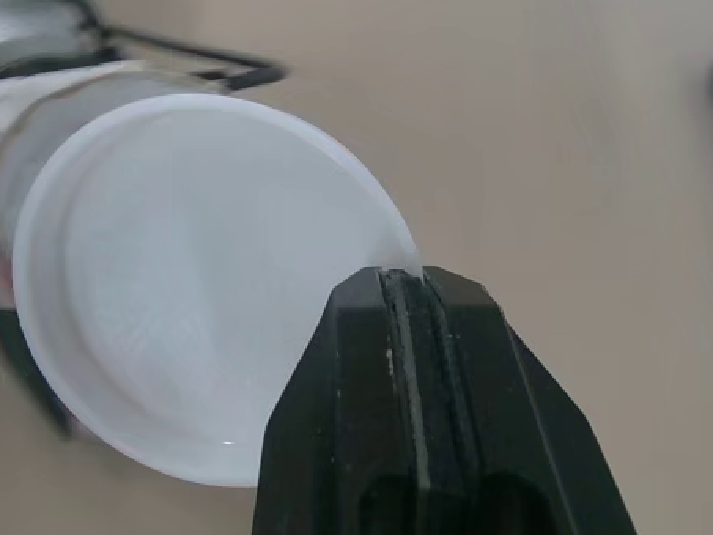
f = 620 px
<question>the depth at the lid at (x=199, y=280) (centimeters)?</question>
<answer>11 cm</answer>
<question>quick check: point (x=188, y=189) or point (x=381, y=370) closer to cam?</question>
<answer>point (x=381, y=370)</answer>
<question>Work out how far point (x=216, y=140) is from the camera's viewpoint. (Unit: centimeters)</question>
<answer>10 cm</answer>
<question>How far away from the viewer does point (x=246, y=425) sit (centimeters)?</question>
<answer>12 cm</answer>
